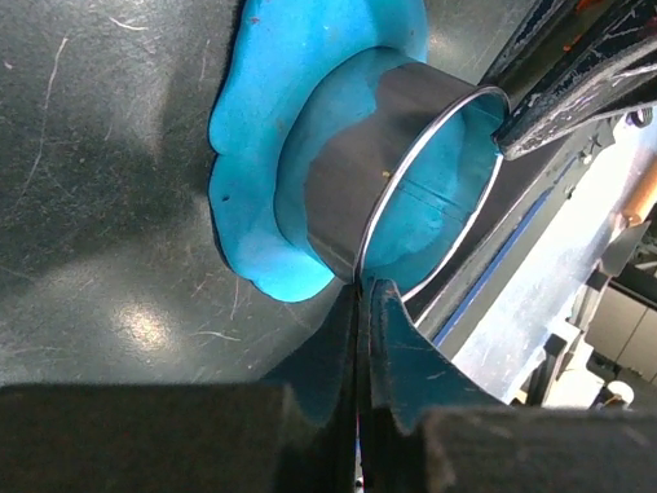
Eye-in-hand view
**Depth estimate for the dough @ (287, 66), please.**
12.8 cm.

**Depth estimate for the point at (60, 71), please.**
9.4 cm.

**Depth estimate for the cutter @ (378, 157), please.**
12.8 cm.

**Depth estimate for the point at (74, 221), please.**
11.2 cm.

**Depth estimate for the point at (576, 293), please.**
78.4 cm.

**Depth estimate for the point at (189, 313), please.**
15.4 cm.

